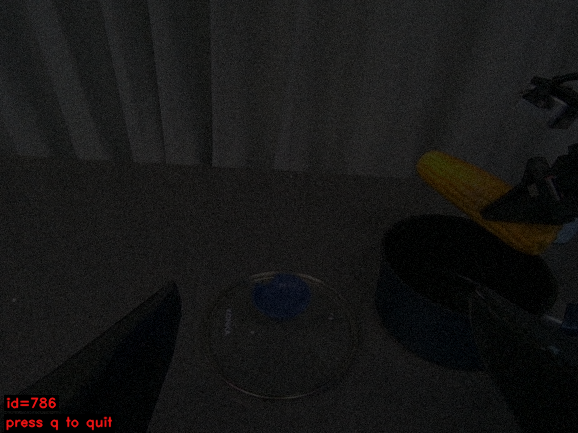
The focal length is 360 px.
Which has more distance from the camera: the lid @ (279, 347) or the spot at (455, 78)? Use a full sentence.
When the spot at (455, 78) and the lid @ (279, 347) are compared by camera distance, the farther is the spot at (455, 78).
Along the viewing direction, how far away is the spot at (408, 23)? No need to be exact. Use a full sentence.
The photo places the spot at (408, 23) at a depth of 57 cm.
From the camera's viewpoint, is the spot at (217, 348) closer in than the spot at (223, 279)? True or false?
true
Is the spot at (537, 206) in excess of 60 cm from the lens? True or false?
false
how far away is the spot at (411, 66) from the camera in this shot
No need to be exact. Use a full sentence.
The distance between the camera and the spot at (411, 66) comes out to 62 cm.
